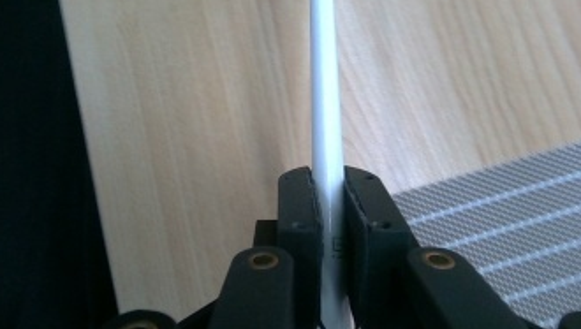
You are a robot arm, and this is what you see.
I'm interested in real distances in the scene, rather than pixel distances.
Input: Pixel [0, 139] from pixel [95, 129], distance?
Output: 56 millimetres
Input: distance from camera to pixel [95, 129]?
Output: 159 millimetres
Input: Along the viewing direction, how far away is pixel [29, 36]?
Output: 181 millimetres
